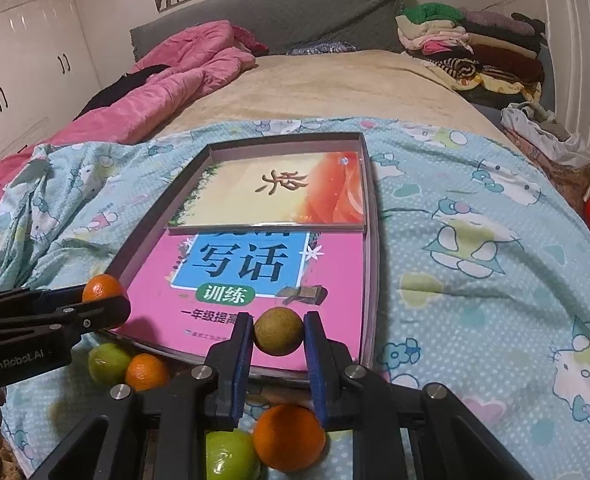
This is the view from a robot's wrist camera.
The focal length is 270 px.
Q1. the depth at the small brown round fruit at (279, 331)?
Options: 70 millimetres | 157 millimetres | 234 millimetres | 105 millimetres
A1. 105 millimetres

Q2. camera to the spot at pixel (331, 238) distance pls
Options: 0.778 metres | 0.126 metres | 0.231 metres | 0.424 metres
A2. 0.231 metres

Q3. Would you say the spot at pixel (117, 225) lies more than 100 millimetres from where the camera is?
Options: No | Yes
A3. Yes

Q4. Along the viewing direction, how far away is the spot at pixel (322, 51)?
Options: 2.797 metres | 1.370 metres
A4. 1.370 metres

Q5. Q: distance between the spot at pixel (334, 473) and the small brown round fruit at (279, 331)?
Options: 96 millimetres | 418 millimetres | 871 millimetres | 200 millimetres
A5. 96 millimetres

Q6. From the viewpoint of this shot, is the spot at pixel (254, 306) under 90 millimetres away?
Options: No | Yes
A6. No

